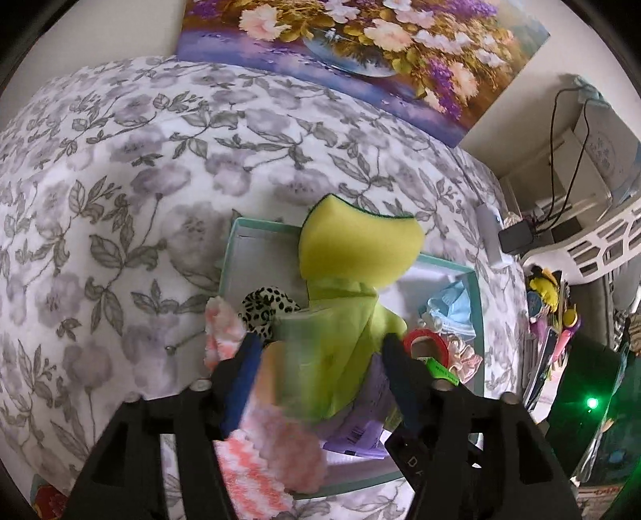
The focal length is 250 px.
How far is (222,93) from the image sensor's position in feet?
0.881

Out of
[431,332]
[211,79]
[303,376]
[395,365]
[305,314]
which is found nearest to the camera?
[395,365]

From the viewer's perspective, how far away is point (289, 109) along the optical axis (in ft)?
0.971

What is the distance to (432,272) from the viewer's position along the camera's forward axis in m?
0.285

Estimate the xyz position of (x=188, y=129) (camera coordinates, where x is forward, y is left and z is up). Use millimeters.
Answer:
(229, 159, 177)

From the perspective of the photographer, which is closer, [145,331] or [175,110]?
[145,331]

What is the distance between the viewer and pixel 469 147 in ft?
1.535

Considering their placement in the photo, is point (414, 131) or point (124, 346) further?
point (414, 131)

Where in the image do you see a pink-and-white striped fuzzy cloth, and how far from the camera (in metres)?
[261, 452], 0.128 metres

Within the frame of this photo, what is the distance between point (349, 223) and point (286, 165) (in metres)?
0.138

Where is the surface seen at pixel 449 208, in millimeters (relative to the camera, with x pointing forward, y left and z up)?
(347, -209, 108)

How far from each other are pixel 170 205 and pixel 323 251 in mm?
159

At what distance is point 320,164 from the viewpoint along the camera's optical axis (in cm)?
27.9

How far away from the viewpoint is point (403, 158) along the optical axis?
33.6cm

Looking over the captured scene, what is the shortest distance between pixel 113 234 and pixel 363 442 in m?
0.298

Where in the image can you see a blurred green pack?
[317, 360]

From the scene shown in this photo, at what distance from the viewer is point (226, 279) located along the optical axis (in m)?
0.194

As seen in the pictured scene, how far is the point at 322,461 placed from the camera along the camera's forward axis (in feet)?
0.523

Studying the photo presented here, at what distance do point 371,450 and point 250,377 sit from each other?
15.7 cm
